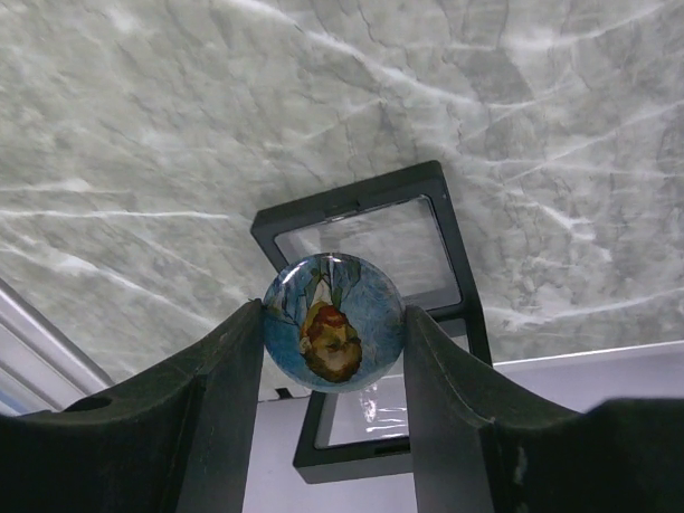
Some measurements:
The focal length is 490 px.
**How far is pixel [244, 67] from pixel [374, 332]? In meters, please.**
Around 0.085 meters, point to point.

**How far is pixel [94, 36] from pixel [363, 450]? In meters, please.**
Around 0.148 meters, point to point.

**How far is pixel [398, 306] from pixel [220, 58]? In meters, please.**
Around 0.088 meters, point to point.

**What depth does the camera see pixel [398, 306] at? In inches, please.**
The depth is 5.6 inches.

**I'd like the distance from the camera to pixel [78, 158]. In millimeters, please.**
The depth is 166 millimeters.

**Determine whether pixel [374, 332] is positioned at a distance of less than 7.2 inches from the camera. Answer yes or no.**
Yes.

